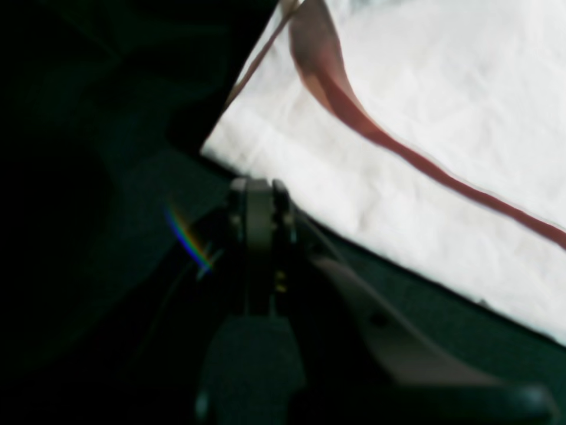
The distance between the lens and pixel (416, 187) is 21 cm.
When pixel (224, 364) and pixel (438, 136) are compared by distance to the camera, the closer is pixel (224, 364).
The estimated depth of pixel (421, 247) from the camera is 20 cm.
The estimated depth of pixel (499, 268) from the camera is 21 cm.
